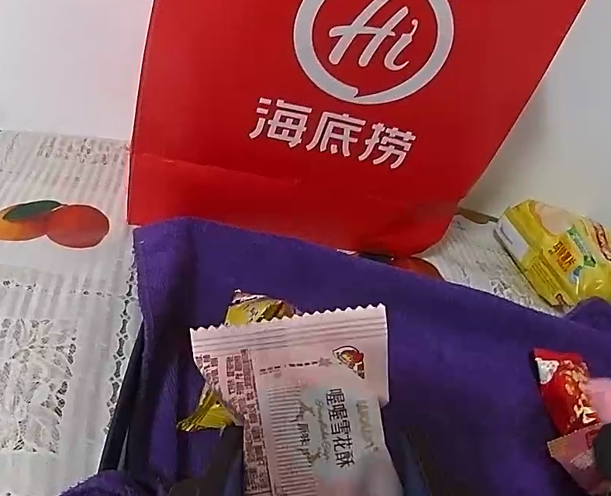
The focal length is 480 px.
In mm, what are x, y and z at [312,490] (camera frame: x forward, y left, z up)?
(96, -1, -53)

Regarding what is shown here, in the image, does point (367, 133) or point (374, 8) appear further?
point (367, 133)

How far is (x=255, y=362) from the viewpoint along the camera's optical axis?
11.6 centimetres

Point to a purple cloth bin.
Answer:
[456,339]

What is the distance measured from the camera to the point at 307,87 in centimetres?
24.8

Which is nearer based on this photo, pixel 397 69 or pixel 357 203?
pixel 397 69

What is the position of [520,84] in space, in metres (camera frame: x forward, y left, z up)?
(0.259, -0.129, 0.104)

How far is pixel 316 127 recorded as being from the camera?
0.869 ft

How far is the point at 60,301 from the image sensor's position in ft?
0.734

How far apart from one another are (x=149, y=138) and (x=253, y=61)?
2.92 inches

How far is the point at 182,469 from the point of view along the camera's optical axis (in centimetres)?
16.7

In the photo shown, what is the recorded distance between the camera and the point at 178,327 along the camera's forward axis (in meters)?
0.213

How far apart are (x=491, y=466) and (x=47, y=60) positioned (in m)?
0.408

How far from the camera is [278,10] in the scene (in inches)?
8.52

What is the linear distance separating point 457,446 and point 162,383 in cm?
15.0

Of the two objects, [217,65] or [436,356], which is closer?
[217,65]

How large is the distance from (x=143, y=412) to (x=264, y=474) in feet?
0.293

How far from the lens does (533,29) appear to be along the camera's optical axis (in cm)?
23.3
